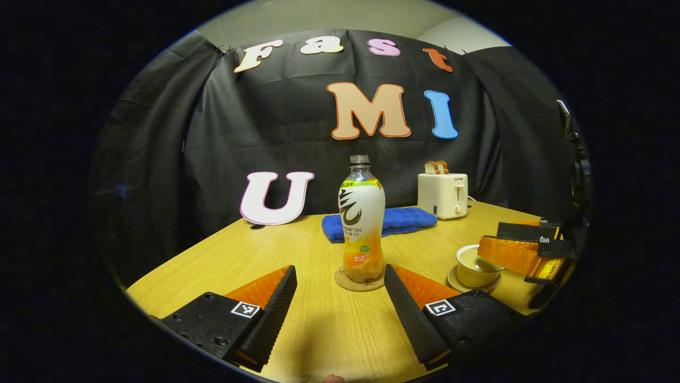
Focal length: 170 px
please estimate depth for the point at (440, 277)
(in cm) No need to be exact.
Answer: Looks like 19 centimeters.
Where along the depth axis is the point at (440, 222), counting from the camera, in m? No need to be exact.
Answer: Estimated at 0.43 meters.
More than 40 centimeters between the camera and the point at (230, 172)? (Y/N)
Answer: Y
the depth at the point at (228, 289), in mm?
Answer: 181 millimeters, roughly.
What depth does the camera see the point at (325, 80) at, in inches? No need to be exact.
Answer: The camera is 23 inches from the point at (325, 80).
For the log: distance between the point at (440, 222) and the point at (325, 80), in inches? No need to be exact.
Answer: My estimate is 30 inches.
